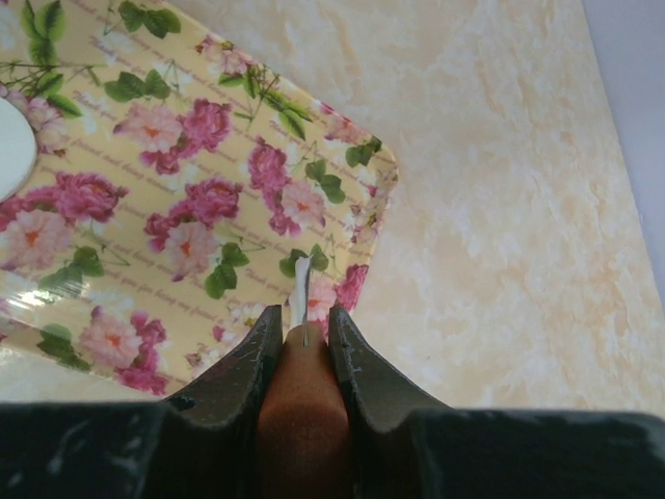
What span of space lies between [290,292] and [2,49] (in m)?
0.21

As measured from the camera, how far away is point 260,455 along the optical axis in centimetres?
6.8

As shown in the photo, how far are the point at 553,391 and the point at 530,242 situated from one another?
13.9cm

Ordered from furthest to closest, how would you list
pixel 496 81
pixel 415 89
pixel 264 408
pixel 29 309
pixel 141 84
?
1. pixel 496 81
2. pixel 415 89
3. pixel 141 84
4. pixel 29 309
5. pixel 264 408

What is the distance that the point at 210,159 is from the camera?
283 millimetres

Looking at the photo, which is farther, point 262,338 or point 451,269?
point 451,269

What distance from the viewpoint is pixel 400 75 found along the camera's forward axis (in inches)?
14.49

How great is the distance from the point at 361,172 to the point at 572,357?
11.06 inches

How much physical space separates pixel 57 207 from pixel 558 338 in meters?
0.42

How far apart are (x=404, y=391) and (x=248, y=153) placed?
244mm

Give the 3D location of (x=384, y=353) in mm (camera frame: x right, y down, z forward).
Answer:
(39, 78, 337)

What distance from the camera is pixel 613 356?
466 millimetres

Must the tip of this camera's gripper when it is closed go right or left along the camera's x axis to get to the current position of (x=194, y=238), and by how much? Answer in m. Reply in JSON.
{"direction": "left", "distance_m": 0.077}

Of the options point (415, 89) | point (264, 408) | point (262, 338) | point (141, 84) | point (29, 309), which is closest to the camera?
point (264, 408)

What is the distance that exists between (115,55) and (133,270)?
0.13 metres

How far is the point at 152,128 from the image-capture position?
0.27m

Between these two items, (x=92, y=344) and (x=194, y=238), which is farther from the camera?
(x=194, y=238)

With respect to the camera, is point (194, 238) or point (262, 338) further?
point (194, 238)

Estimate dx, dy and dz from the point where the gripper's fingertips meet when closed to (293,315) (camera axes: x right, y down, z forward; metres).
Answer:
(-0.018, 0.022, 0.150)

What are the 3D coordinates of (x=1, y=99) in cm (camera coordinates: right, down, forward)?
(-17.3, -7.8, 22.7)

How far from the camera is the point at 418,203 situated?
1.195 feet

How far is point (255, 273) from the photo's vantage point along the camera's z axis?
29.0cm

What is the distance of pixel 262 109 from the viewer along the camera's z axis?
1.003 ft

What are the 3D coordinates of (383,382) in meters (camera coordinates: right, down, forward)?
(0.010, 0.025, 0.085)

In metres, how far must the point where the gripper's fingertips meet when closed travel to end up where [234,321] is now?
0.14

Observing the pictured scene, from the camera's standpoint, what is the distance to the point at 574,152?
466 millimetres

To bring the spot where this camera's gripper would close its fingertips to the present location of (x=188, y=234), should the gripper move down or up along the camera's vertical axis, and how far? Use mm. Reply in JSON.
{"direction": "up", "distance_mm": 31}
